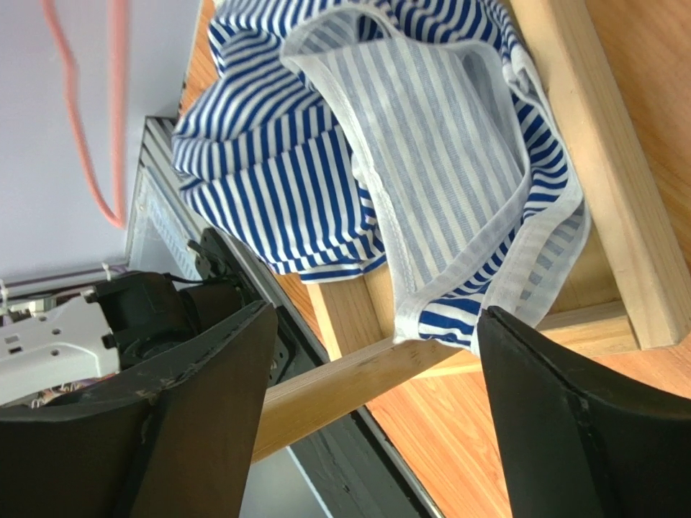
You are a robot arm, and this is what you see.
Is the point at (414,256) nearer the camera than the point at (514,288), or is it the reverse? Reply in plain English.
Should be the point at (514,288).

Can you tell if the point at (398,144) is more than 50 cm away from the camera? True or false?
false

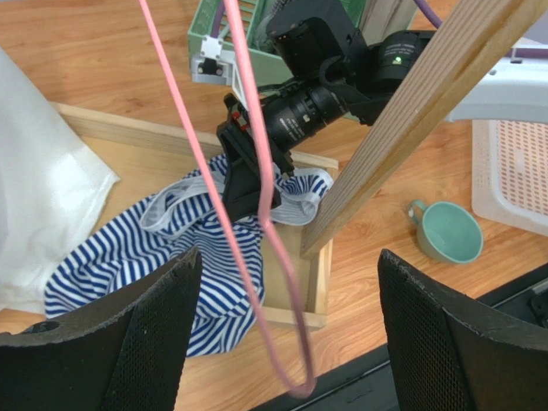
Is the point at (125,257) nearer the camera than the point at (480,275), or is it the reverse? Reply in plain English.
Should be the point at (125,257).

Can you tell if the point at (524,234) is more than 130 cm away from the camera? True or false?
false

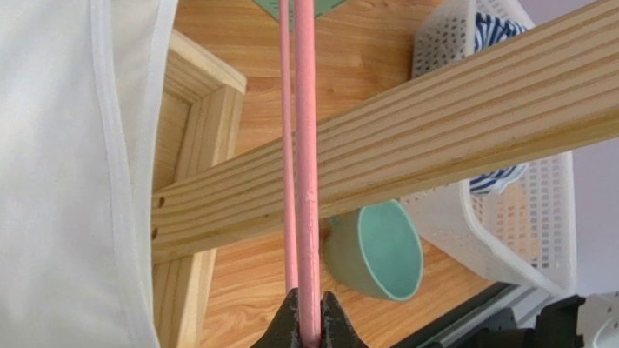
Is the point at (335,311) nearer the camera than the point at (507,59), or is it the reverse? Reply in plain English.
Should be the point at (335,311).

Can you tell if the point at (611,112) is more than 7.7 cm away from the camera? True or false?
true

